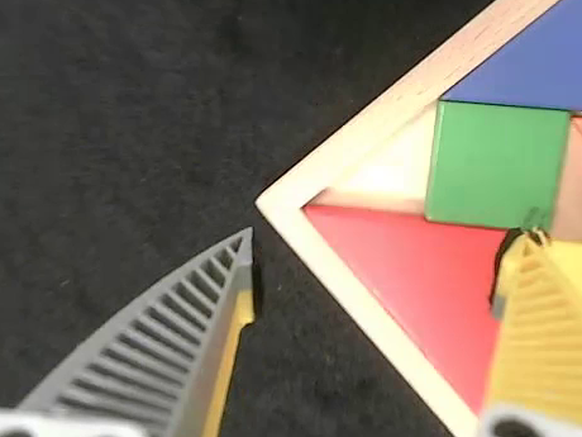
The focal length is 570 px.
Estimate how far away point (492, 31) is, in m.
0.152
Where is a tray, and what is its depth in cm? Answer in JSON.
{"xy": [372, 128], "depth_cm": 16.5}
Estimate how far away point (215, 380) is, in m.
0.097
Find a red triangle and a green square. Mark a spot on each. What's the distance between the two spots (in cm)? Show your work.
Red triangle: pixel (404, 267), depth ~ 17.2 cm
Green square: pixel (495, 167), depth ~ 15.8 cm
Offset in the image plane ~ 3.7 cm
Depth offset = 17.2 - 15.8 = 1.4 cm
Straight-line distance = sqrt(offset in the image plane**2 + depth offset**2) = sqrt(3.7**2 + 1.4**2) = 4.0 cm
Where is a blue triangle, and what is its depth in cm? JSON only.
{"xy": [575, 66], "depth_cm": 14.9}
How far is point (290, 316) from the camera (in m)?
0.182
